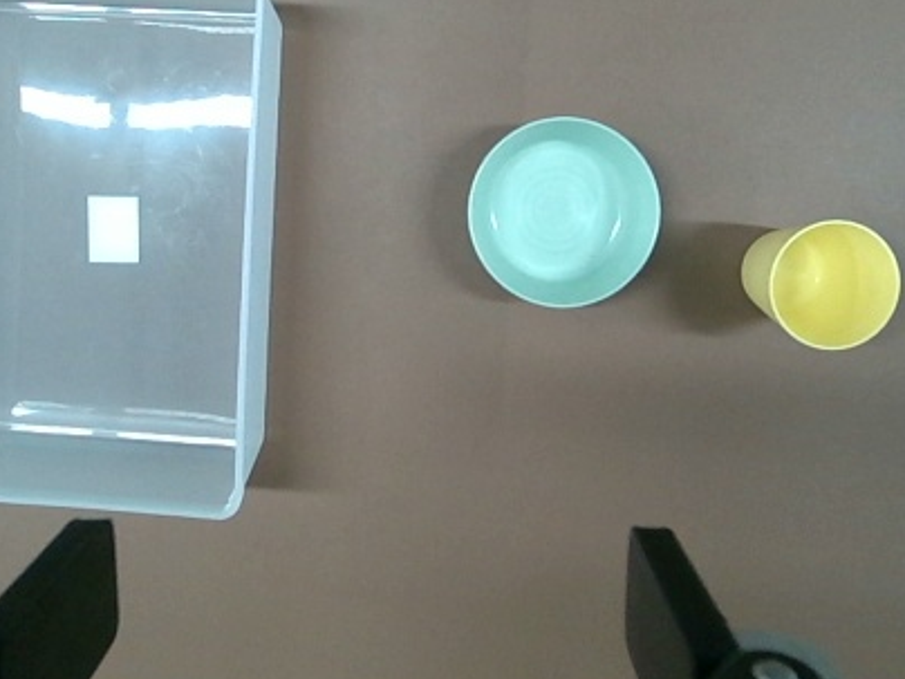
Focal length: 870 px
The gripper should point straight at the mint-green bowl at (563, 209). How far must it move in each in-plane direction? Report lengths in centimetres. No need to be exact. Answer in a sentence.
Jog 10 cm to the right and 5 cm up.
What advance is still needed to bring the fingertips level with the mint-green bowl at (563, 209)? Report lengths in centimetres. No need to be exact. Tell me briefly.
Still 43 cm.
